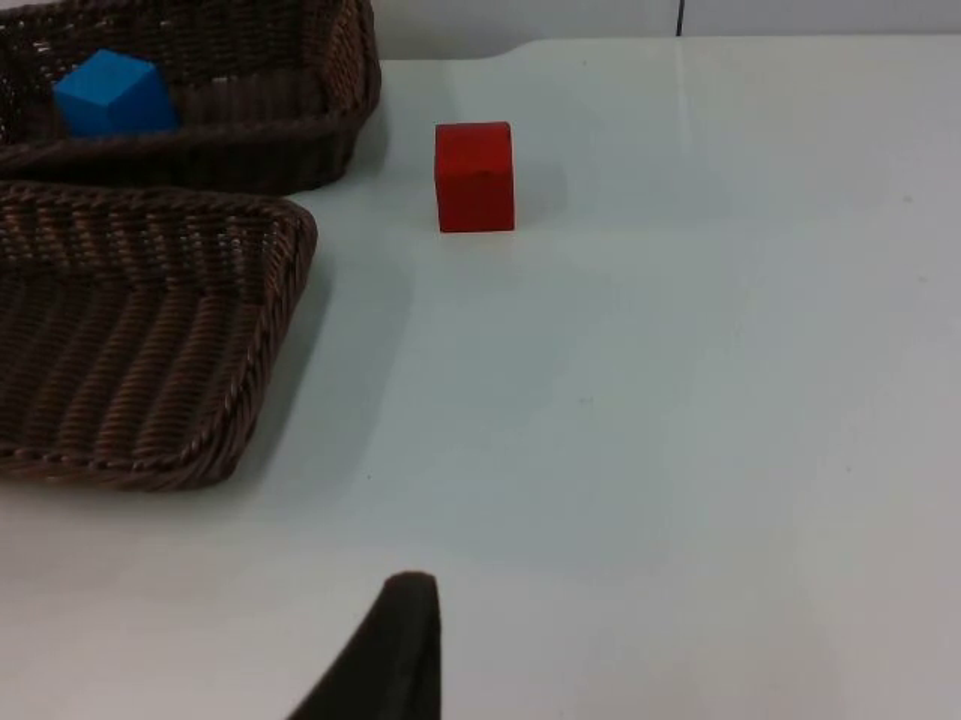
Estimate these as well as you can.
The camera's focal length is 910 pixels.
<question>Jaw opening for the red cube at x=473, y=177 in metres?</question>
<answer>0.048</answer>
